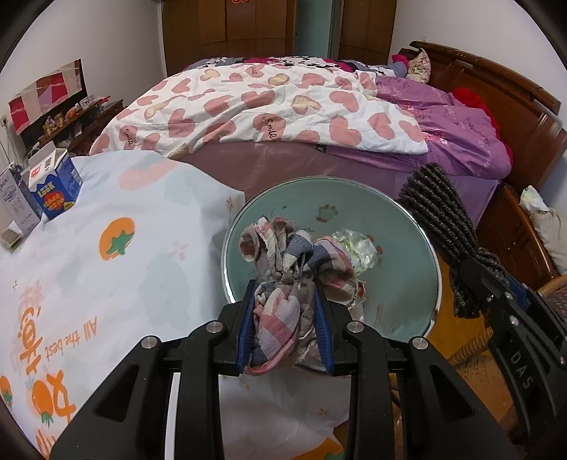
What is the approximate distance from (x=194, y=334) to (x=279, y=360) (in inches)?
1.48

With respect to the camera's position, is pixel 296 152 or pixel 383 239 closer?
pixel 383 239

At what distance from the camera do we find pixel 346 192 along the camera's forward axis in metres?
0.271

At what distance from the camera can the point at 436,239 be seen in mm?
133

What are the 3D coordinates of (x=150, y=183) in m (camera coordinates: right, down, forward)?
(-0.161, -0.059, 0.224)

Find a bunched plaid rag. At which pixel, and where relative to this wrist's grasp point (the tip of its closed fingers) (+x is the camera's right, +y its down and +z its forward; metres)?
(290, 279), offset (0.004, -0.011, -0.023)

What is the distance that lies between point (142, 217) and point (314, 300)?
191mm

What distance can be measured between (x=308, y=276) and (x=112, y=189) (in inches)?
11.02

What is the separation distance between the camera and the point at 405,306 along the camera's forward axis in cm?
21.3

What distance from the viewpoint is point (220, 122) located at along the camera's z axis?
0.621 m

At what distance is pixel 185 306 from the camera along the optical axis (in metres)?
0.142

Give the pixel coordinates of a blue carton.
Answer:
(56, 187)

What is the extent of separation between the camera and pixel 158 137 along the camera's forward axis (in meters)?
0.626

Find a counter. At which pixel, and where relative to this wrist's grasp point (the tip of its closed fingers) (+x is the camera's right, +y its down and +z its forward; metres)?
(106, 265), offset (-0.174, -0.003, 0.029)

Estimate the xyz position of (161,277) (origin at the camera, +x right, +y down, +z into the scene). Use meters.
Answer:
(-0.099, 0.037, 0.155)

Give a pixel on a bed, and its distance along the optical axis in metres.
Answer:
(284, 117), 0.629 metres

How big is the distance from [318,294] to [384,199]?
19.1 cm

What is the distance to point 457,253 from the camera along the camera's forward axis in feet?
0.387

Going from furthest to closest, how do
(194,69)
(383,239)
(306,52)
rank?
(306,52) > (194,69) > (383,239)

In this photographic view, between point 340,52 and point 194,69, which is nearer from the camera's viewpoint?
point 194,69

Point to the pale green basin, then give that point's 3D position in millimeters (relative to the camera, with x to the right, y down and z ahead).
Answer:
(408, 255), at (149, 27, 232)

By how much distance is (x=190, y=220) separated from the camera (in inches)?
7.72
